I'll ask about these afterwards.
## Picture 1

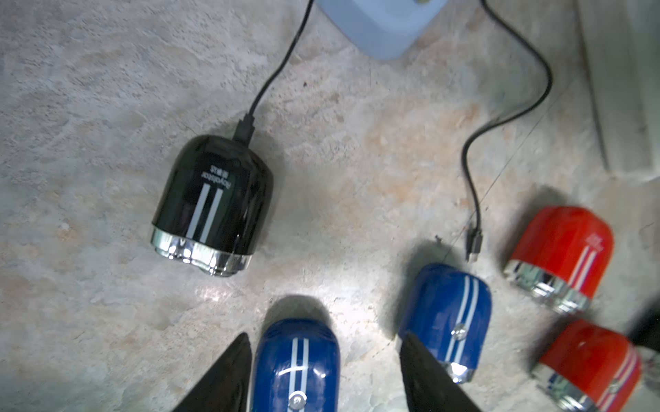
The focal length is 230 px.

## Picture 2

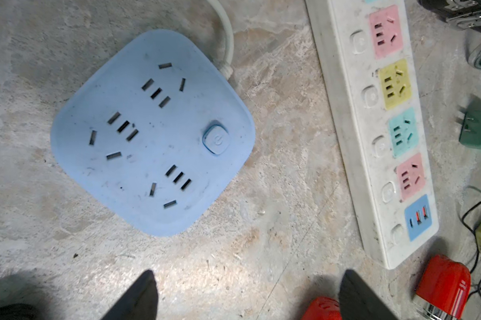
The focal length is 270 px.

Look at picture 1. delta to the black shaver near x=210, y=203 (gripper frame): left: 6 cm, up: 4 cm and forward: 5 cm
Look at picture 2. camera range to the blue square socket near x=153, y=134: 15 cm
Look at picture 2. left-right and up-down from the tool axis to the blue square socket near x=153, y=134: left: 5 cm and up: 2 cm
